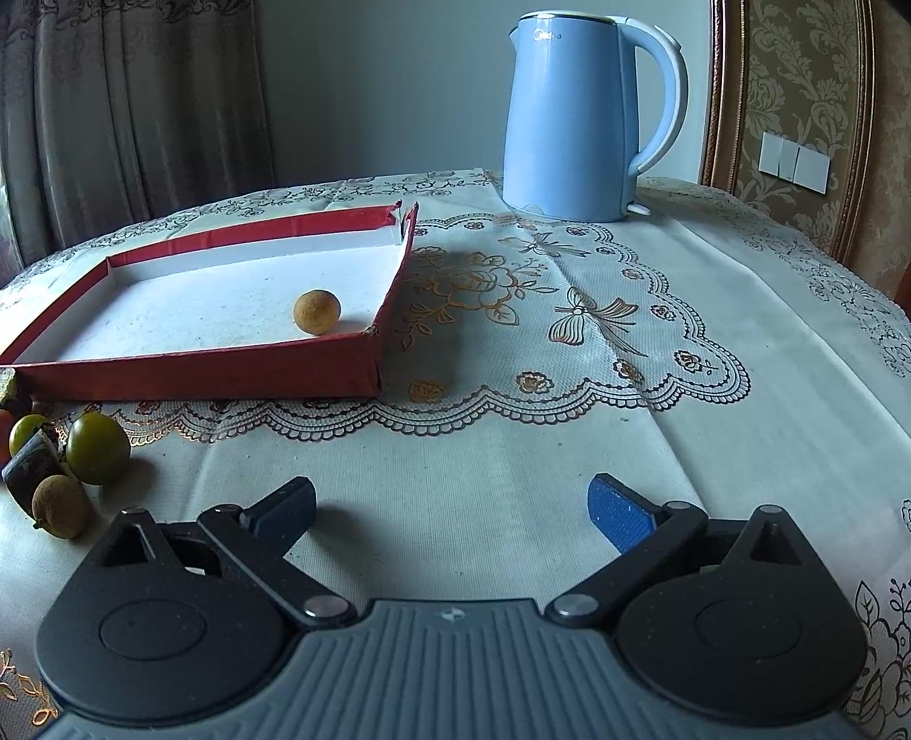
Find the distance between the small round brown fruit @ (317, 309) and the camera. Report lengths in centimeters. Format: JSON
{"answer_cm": 22}
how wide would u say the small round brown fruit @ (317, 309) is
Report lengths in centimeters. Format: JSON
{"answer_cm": 3}
